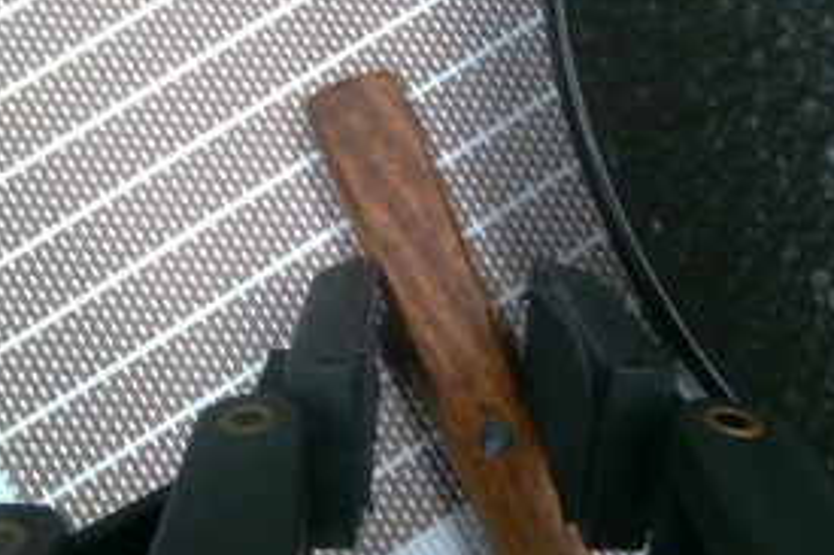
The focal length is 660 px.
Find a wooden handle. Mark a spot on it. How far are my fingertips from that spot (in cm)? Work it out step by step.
Where the fingertips would meet: pixel (450, 350), depth: about 11.2 cm
Wooden handle: pixel (365, 125), depth: about 9.4 cm
Ahead = object depth - fingertip depth = 9.4 - 11.2 = -1.8 cm
Right of the fingertips: about -1.4 cm
Down from the fingertips: about -3.3 cm
Total distance = sqrt(ahead^2 + right^2 + down^2) = sqrt((-1.8)^2 + (-1.4)^2 + (-3.3)^2) = 4.0 cm
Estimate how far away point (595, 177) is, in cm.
9.1
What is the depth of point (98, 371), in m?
0.111
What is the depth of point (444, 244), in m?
0.094
